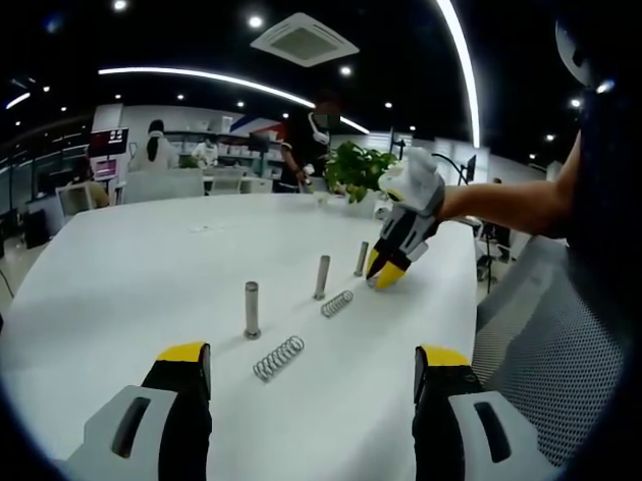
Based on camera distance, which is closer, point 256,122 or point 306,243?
point 306,243

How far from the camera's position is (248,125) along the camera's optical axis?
14.557 ft

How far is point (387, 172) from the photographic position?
27.2 cm

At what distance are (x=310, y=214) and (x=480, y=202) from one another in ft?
2.106

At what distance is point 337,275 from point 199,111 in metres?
5.307

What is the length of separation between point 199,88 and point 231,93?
0.795 m

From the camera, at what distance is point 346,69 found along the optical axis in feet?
9.309

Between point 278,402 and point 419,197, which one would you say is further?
point 419,197

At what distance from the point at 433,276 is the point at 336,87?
444.1cm

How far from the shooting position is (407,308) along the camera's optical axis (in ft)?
0.903

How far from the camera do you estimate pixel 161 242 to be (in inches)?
14.44

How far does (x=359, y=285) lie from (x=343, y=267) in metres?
0.067

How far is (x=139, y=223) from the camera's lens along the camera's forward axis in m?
0.453

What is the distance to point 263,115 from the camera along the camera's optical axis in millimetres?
4445

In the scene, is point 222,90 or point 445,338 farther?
point 222,90

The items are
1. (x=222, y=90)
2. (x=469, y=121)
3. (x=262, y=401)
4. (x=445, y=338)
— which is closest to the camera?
(x=262, y=401)

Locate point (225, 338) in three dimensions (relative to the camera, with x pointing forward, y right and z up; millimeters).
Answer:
(177, -91, -94)

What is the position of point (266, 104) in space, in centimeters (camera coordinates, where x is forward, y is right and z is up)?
(433.4, -129.2, 328.6)

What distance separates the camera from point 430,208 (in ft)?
0.833

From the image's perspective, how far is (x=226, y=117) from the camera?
159.72 inches

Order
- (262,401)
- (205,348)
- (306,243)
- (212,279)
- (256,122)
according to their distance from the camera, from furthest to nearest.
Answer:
(256,122) → (306,243) → (212,279) → (262,401) → (205,348)

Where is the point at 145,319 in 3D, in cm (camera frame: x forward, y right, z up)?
(16.4, -19.0, -8.4)

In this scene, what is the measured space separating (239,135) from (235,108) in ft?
2.349
